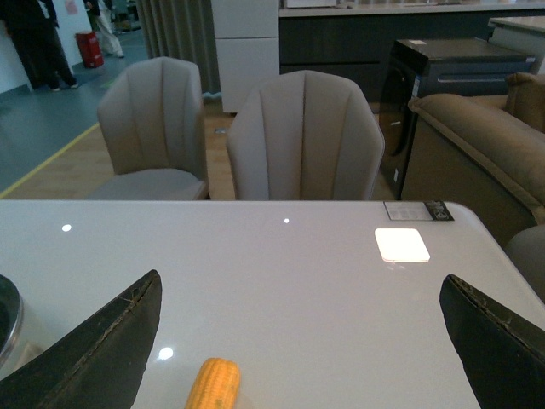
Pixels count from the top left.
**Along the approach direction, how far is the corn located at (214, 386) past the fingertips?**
Still 14.2 cm.

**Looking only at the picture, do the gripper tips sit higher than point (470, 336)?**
Yes.

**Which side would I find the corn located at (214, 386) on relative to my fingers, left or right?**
Easy: left.

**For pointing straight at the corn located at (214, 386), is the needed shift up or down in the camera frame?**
Looks like down.

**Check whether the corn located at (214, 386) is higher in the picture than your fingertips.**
No.

